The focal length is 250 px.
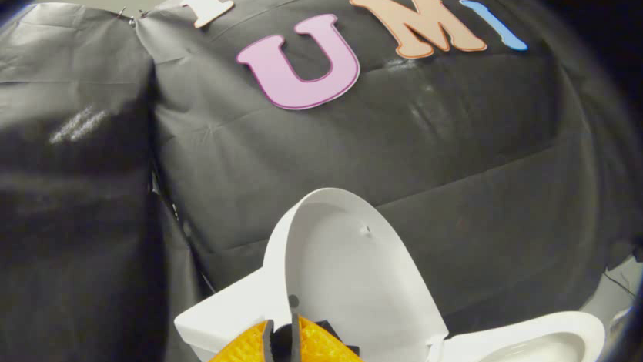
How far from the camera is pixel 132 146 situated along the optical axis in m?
0.51

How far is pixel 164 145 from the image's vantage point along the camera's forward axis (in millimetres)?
636

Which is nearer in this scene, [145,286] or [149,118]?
[145,286]

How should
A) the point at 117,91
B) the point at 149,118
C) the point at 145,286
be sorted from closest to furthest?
the point at 145,286
the point at 117,91
the point at 149,118

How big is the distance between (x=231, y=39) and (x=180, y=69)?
198mm

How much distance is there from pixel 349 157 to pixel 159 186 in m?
0.54

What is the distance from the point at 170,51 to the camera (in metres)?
0.66

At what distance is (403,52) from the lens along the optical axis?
57.2 cm

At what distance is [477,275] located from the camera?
22.41 inches

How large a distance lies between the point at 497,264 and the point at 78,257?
0.97 m

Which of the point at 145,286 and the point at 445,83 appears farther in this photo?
the point at 445,83

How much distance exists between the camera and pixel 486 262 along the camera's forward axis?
56.8 cm

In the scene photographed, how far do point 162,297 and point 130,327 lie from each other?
110 mm

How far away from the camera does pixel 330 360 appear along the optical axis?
80 millimetres

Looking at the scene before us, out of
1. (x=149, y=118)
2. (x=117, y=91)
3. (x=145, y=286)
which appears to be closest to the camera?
(x=145, y=286)

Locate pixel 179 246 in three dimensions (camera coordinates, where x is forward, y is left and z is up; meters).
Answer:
(0.505, 0.331, -0.166)

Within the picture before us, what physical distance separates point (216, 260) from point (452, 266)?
0.65 m

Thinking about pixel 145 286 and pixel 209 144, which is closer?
pixel 145 286

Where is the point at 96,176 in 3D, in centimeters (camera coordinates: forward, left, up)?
(35.8, 44.1, 3.6)

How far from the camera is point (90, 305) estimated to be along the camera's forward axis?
8.46 inches

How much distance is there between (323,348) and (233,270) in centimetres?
61.3

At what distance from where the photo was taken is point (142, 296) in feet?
1.06

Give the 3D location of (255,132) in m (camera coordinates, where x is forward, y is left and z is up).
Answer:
(0.641, 0.169, 0.150)
